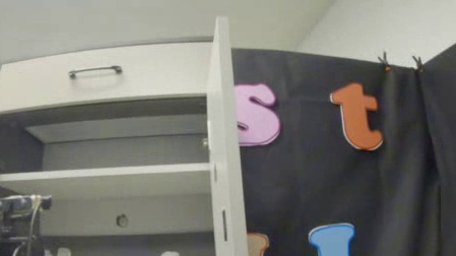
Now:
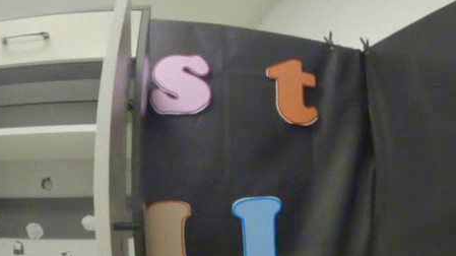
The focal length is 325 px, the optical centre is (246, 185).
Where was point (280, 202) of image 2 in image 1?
[353, 228]
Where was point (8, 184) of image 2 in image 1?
[81, 222]
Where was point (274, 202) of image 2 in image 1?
[348, 228]
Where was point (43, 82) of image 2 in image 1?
[116, 119]
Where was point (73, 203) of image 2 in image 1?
[151, 239]
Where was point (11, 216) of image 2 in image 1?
[85, 254]
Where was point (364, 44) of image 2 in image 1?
[417, 62]
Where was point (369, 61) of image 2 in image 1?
[424, 80]
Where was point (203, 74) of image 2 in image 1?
[270, 103]
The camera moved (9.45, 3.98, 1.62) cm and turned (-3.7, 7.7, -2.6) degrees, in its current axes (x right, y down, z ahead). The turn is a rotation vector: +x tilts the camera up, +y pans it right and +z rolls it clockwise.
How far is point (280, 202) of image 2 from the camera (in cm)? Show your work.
Match in image 1: (353, 228)
Lens distortion: too large to triangulate
Depth by eye ≈ 104.0 cm
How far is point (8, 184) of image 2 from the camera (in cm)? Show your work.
Match in image 1: (81, 222)
Lens distortion: too large to triangulate
Depth by eye ≈ 71.9 cm
